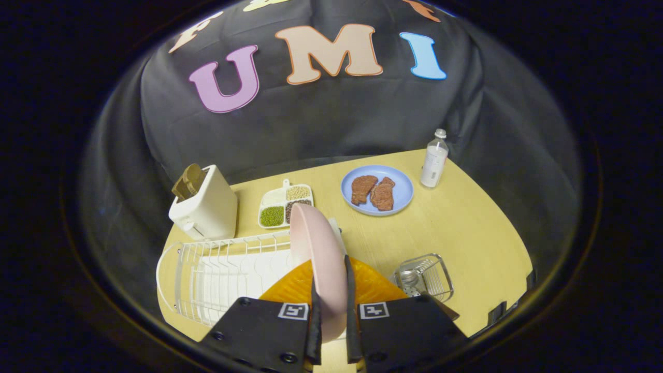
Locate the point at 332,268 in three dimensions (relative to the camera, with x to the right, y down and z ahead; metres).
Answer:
(-0.002, 0.055, 0.098)

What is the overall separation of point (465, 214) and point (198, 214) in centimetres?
64.6

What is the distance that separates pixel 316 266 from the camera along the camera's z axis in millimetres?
97

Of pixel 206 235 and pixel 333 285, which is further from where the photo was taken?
pixel 206 235

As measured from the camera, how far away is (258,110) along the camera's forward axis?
488 millimetres

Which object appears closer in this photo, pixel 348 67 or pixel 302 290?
pixel 302 290

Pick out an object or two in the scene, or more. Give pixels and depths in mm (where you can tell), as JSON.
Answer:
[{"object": "pink plate", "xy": [317, 238]}, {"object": "white bottle", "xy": [433, 160], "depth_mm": 382}, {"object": "orange ribbed plate", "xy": [375, 282], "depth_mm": 94}, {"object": "wooden table", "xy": [466, 228], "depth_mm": 325}, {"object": "white wire dish rack", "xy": [206, 269]}, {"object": "blue plate", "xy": [402, 199], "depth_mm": 421}]

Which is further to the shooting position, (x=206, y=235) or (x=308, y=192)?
(x=308, y=192)

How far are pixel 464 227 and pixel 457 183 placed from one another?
7.86 inches

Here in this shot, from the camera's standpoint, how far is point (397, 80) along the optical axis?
18.22 inches

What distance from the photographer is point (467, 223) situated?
336 mm

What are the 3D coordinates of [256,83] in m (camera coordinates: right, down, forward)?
(-0.273, -0.431, 0.408)

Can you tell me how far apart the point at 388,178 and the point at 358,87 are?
387 millimetres

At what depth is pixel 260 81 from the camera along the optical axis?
407 millimetres

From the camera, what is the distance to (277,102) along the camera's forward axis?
48.4 cm

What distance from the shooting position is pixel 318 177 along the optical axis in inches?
22.02

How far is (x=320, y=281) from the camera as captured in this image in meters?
0.089

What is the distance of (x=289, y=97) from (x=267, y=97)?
3.15 inches
